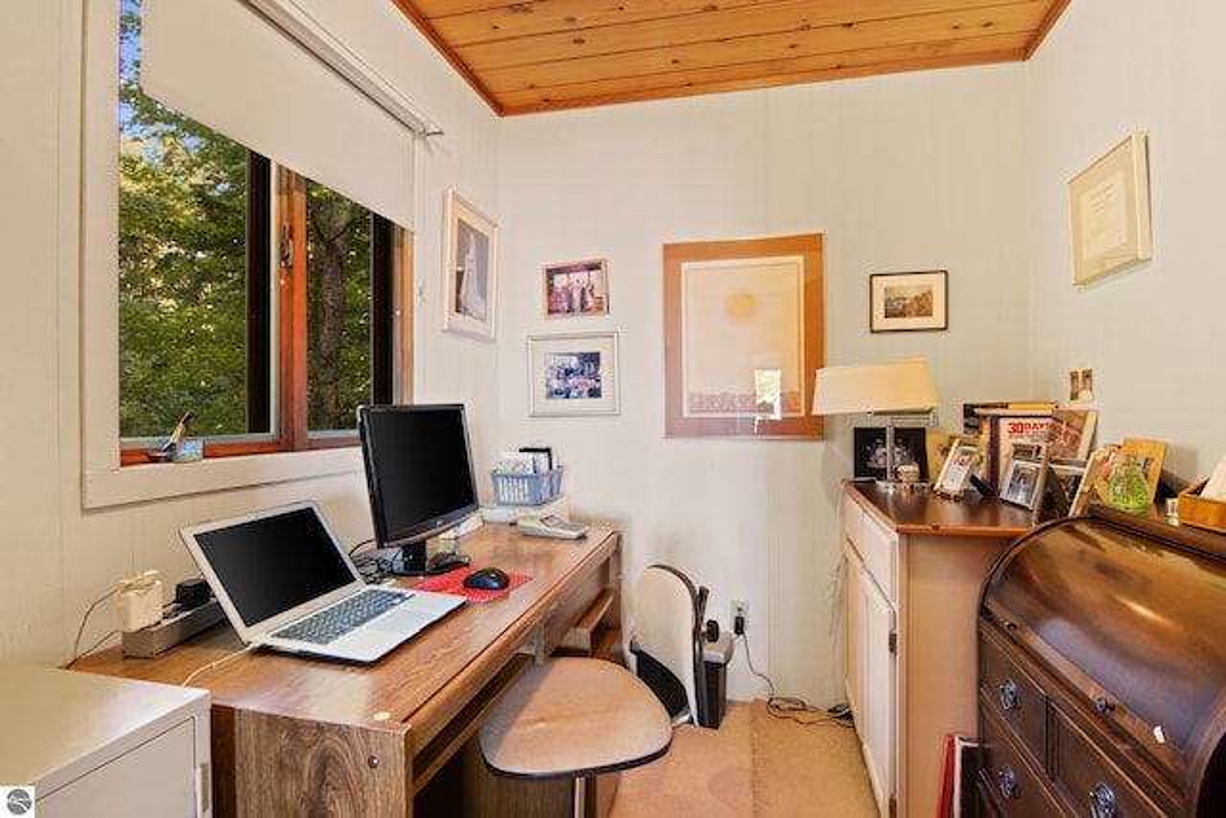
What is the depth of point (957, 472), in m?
1.85
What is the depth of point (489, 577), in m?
1.35
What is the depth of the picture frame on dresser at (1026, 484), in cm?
159.6
